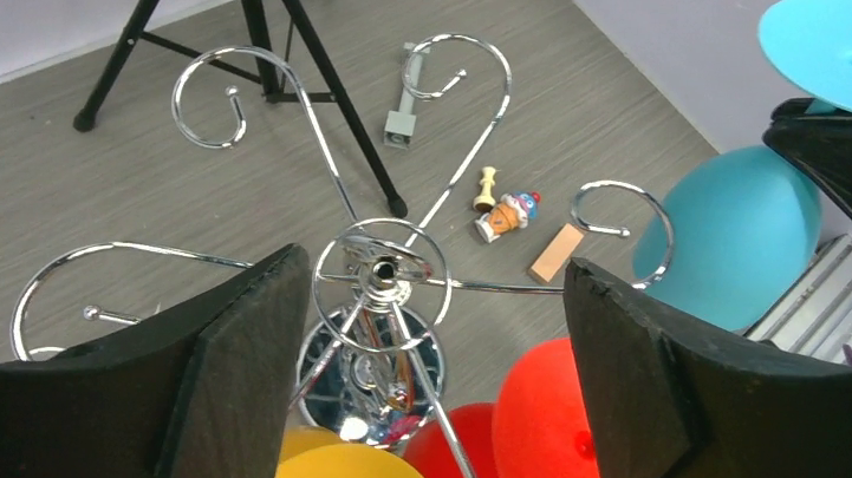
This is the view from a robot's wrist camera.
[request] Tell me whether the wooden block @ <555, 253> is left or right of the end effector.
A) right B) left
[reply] A) right
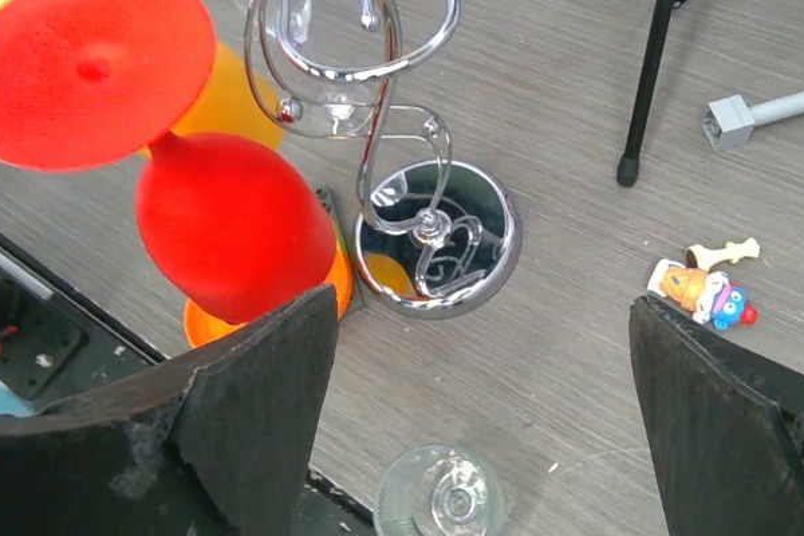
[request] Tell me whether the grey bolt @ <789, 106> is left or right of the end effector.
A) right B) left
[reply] A) right
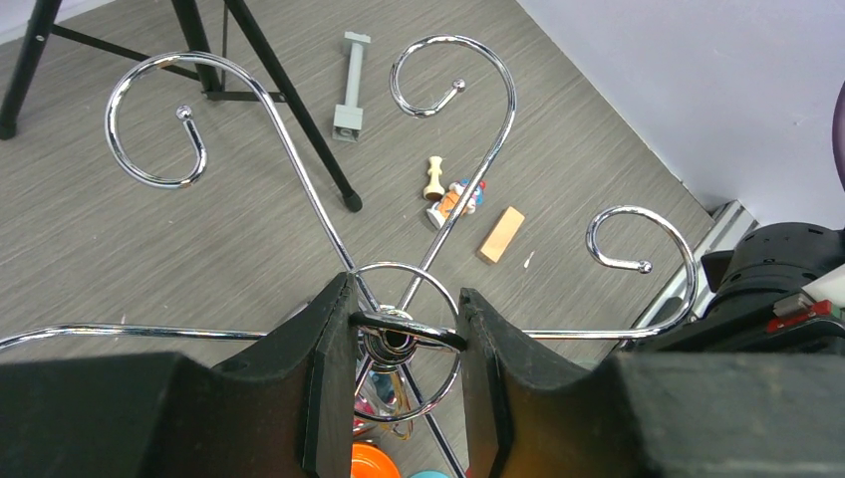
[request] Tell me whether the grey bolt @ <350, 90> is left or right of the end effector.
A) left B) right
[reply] A) left
